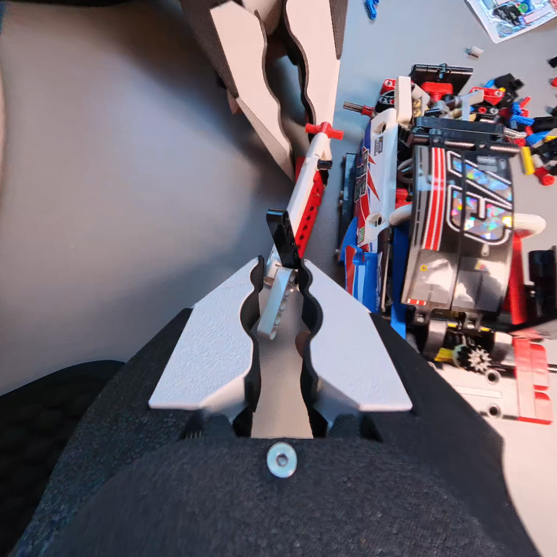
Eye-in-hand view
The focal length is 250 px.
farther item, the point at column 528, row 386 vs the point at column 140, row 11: the point at column 140, row 11
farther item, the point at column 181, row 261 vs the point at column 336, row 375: the point at column 181, row 261
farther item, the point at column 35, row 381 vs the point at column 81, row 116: the point at column 81, row 116
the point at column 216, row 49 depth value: 15.0 cm
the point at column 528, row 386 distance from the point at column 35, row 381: 28.9 cm
